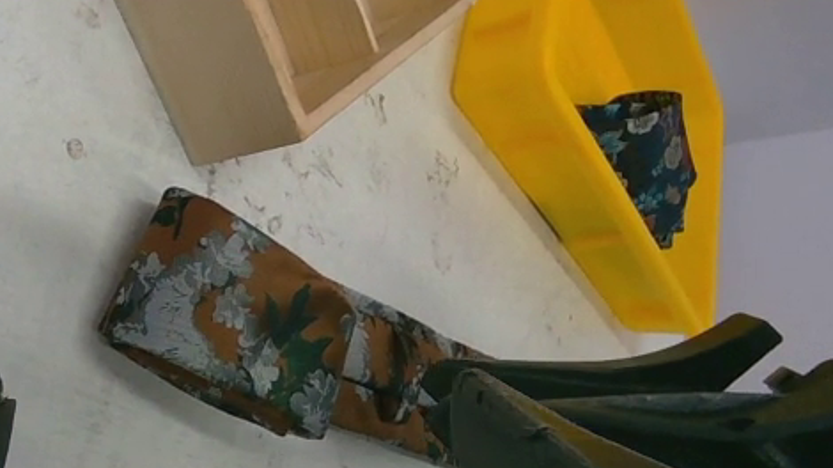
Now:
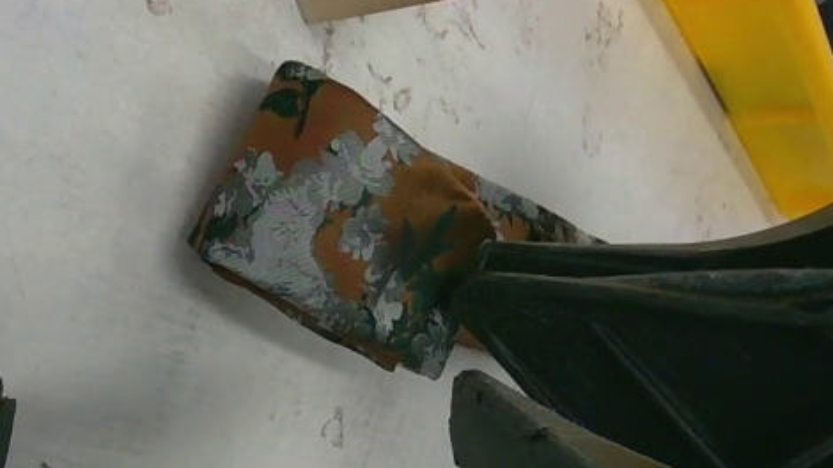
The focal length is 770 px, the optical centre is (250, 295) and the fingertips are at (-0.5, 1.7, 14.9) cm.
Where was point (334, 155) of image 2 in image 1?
[203, 249]
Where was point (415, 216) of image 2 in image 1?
[275, 292]
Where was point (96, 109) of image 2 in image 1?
[27, 226]
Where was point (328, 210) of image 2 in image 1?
[202, 290]
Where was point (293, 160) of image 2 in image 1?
[173, 255]
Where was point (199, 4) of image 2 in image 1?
[107, 150]
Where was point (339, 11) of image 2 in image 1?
[215, 155]
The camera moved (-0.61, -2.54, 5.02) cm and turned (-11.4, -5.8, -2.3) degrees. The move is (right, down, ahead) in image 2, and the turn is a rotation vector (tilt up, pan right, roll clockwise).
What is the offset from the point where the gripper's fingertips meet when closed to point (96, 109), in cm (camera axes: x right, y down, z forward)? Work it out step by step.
In image 1: (27, 226)
Lens distortion: small
Corrected for the turn = (27, 226) rotated by (11.4, 5.8, 2.3) degrees = (109, 63)
Parallax in y = 63 − 109 = -46 px
Pixels from centre = 63 − 295 = -232 px
Depth = (focal length × move down − pixels from centre × move ahead) ÷ parallax = (770 × (-2.54) − (-232) × 5.02) ÷ (-46) = (-1955.8 − (-1164.64)) ÷ (-46) = -791.16 ÷ (-46) = 17.2 cm
Right of the camera = (x − centre x) × depth ÷ focal length = (96 − 250) × 17.2 ÷ 770 = -3.4 cm
Down from the camera = (y − centre y) × depth ÷ focal length = (109 − 295) × 17.2 ÷ 770 = -4.2 cm
From the fingertips = (right, down, depth) − fingertips = (-3.4, -4.2, 17.2) − (-0.5, 1.7, 14.9) = (-2.9, -5.9, 2.3) cm
Would closing now pinch that exact spot? no
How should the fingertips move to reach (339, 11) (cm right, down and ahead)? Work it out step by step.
In image 1: (215, 155)
Lens distortion: small
Corrected for the turn = (215, 155) rotated by (11.4, 5.8, 2.3) degrees = (303, -12)
Parallax in x = 303 − 339 = -36 px
Pixels from centre = 303 − 250 = 53 px
Depth = (focal length × move right − pixels from centre × move ahead) ÷ parallax = (770 × (-0.61) − 53 × 5.02) ÷ (-36) = (-469.7 − 266.06) ÷ (-36) = -735.76 ÷ (-36) = 20.4 cm
Right of the camera = (x − centre x) × depth ÷ focal length = (339 − 250) × 20.4 ÷ 770 = 2.4 cm
Down from the camera = (y − centre y) × depth ÷ focal length = (11 − 295) × 20.4 ÷ 770 = -7.5 cm
From the fingertips = (right, down, depth) − fingertips = (2.4, -7.5, 20.4) − (-0.5, 1.7, 14.9) = (2.9, -9.2, 5.5) cm
Would closing now pinch that exact spot? no
